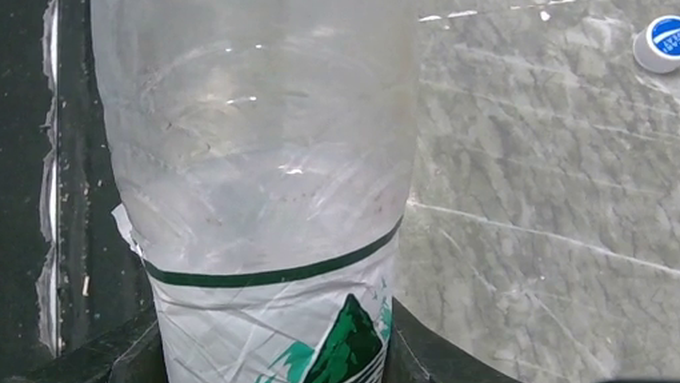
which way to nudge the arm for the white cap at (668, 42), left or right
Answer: Right.
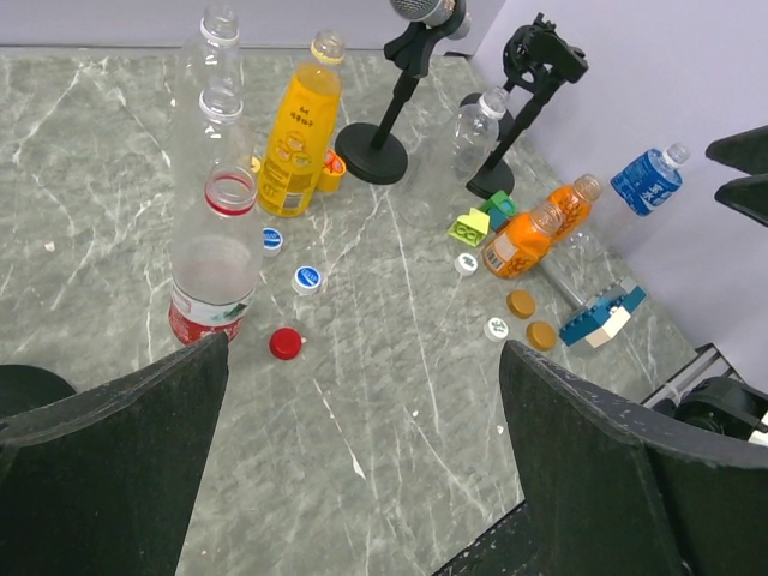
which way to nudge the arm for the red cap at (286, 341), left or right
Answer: Left.
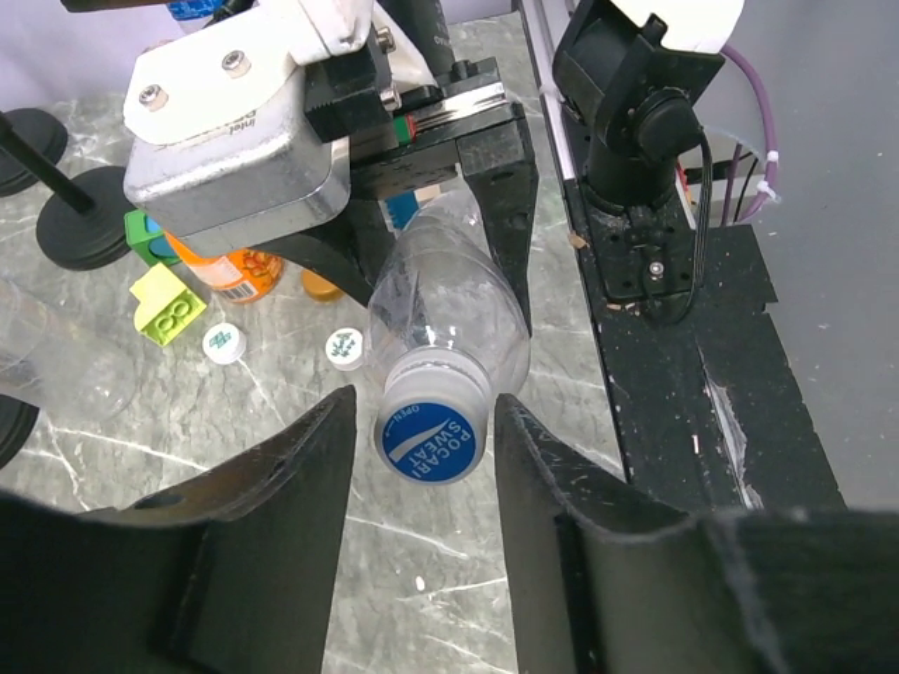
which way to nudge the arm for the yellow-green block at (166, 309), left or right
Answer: Left.
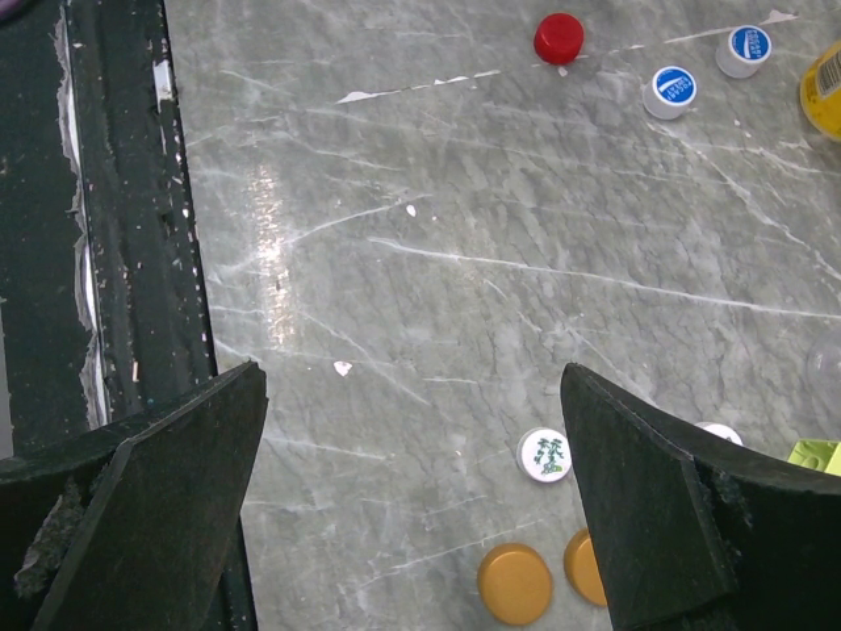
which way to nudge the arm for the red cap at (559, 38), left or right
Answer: Right.
